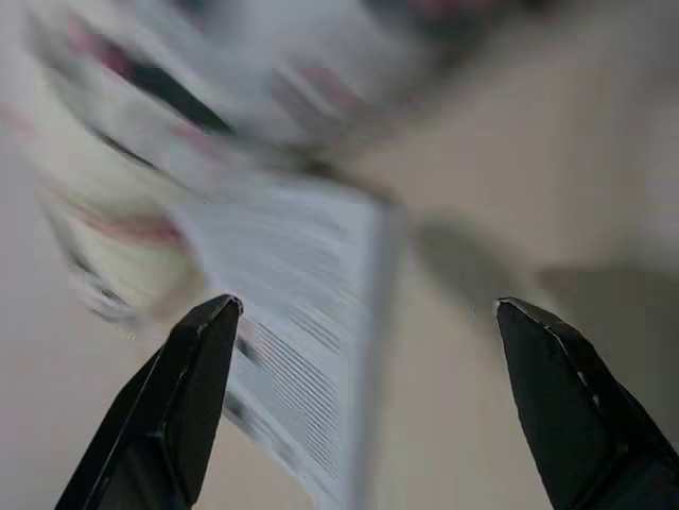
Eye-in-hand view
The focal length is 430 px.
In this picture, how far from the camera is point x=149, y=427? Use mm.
66
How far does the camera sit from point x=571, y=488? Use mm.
76
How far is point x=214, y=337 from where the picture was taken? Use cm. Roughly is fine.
9
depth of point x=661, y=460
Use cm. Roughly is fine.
6
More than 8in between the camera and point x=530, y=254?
No.
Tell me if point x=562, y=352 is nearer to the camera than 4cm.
No.
